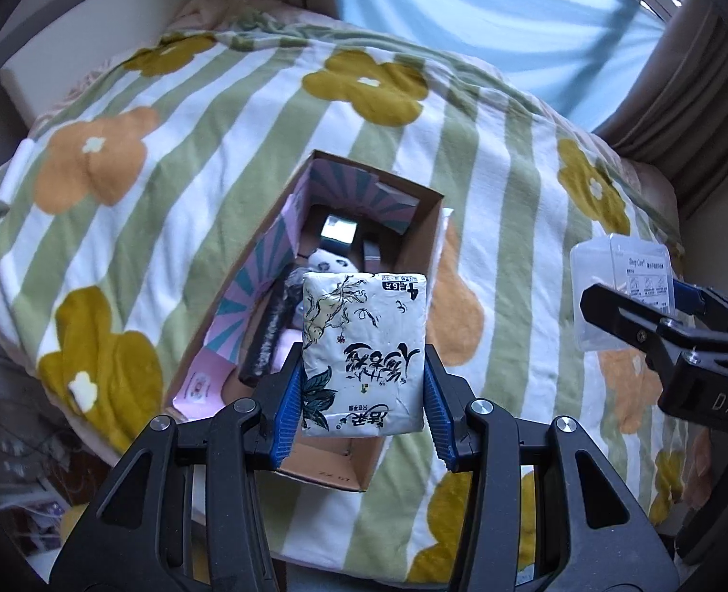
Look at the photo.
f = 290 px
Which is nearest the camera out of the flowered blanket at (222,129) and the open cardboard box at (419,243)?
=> The open cardboard box.
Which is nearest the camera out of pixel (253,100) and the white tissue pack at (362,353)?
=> The white tissue pack at (362,353).
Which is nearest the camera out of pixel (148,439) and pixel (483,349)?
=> Pixel (148,439).
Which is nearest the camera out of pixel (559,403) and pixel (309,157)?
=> Pixel (309,157).
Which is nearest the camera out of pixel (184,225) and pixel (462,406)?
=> Pixel (462,406).
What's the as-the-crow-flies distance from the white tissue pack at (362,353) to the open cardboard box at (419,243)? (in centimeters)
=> 25 centimeters.
